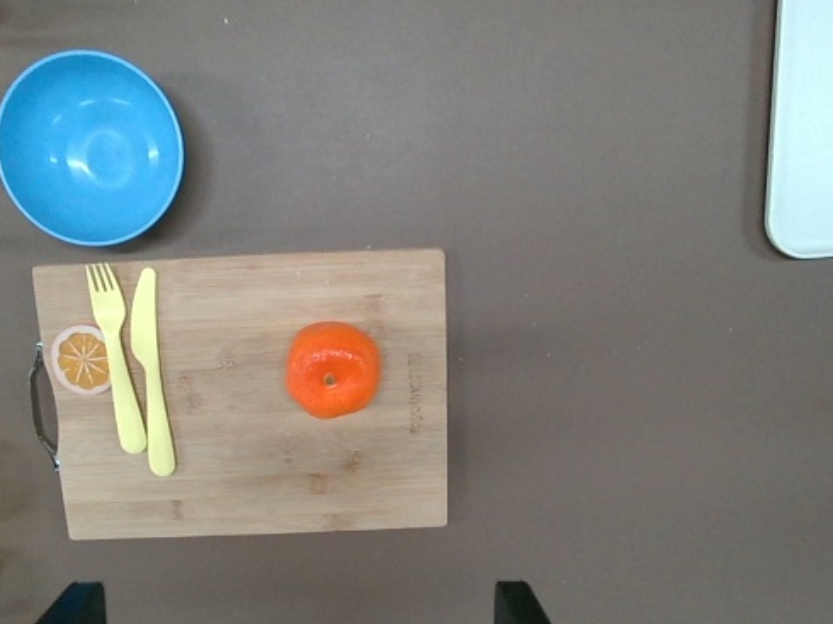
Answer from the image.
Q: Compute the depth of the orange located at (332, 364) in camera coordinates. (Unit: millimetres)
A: 481mm
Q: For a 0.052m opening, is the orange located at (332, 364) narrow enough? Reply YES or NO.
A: NO
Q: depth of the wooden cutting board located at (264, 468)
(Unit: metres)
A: 0.558m
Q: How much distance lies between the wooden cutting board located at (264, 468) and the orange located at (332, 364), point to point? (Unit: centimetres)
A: 13.2cm
